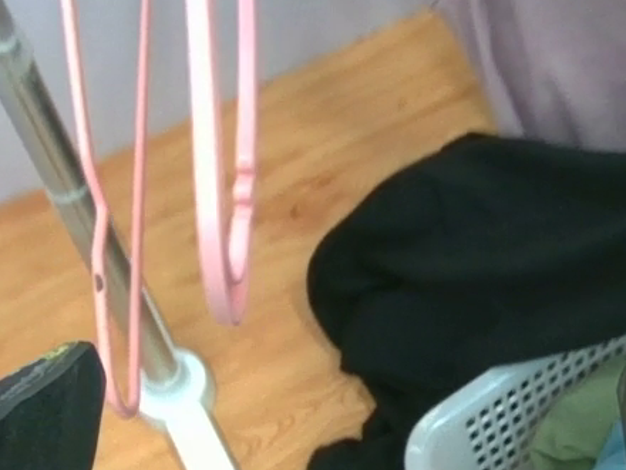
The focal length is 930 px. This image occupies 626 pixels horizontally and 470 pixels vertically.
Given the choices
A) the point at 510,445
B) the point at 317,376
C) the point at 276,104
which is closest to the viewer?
the point at 510,445

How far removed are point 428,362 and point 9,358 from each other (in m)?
0.346

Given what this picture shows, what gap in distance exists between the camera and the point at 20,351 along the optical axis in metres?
0.754

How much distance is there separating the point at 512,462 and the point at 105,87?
46.1cm

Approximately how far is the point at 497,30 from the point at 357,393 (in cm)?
27.8

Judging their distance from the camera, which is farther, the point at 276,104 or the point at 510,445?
the point at 276,104

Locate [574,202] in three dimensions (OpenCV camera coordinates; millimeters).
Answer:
(152, -18, 528)

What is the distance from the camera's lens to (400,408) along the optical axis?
63.3 cm

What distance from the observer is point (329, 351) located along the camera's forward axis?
2.308 ft

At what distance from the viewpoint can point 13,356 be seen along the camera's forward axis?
2.465 feet

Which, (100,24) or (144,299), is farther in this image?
(100,24)

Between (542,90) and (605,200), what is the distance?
11.8 centimetres

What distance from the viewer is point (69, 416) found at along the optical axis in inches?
5.23

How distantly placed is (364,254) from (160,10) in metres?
0.271

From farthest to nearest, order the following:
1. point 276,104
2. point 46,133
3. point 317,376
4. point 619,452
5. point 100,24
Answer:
point 276,104 → point 100,24 → point 317,376 → point 619,452 → point 46,133

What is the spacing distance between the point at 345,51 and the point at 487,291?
36.6 cm

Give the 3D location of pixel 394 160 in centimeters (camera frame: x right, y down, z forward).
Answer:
(7.1, -6.4, 79.7)

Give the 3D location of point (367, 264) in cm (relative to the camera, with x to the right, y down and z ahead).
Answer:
(4.2, 2.2, 68.6)

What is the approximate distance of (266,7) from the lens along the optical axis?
81.4cm

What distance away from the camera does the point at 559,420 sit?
0.563 m

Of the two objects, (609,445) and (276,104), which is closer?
(609,445)

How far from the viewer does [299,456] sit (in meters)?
0.659

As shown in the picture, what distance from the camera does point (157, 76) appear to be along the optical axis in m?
0.821
